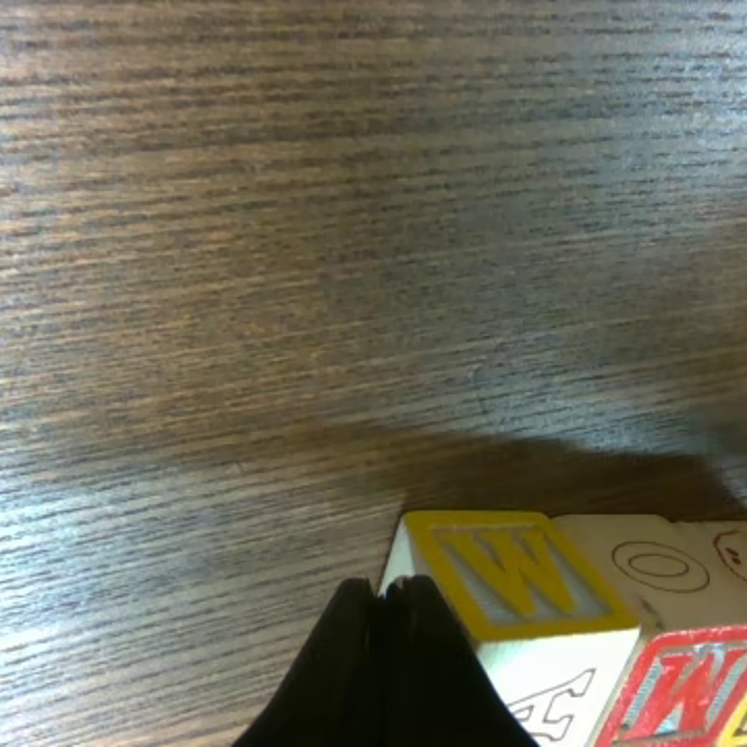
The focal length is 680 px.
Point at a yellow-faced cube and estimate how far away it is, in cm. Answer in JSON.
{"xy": [548, 623], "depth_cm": 9.6}
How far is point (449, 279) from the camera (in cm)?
9.8
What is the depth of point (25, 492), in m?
0.09
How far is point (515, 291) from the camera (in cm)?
10.2
